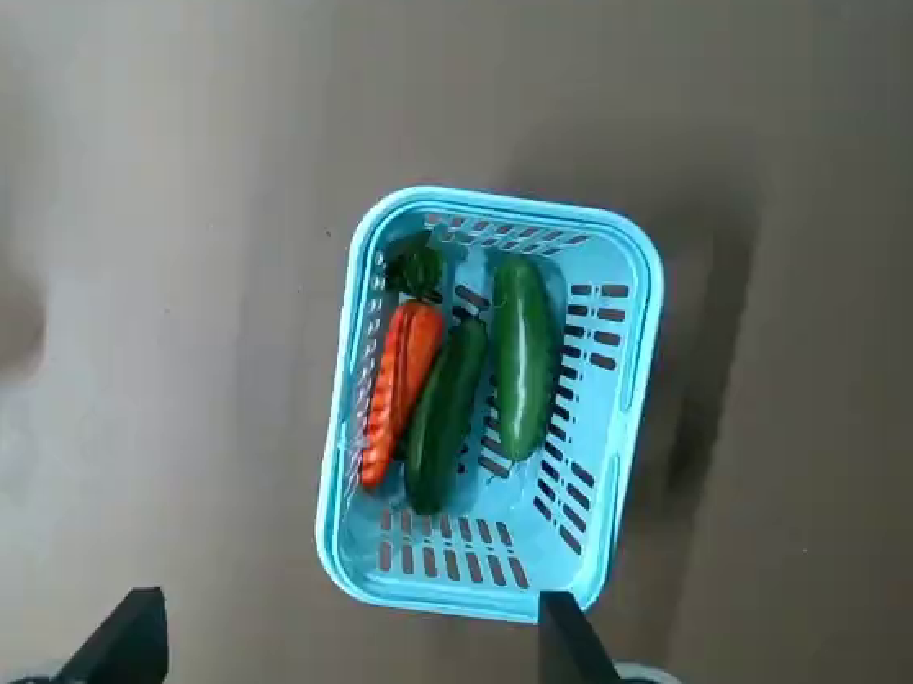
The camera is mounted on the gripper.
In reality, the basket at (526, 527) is 19.9 cm wide.
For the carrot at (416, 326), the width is 3.5 cm.
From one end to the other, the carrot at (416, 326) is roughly 16.7 cm.
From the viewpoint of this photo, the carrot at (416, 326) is 50.6 cm away.
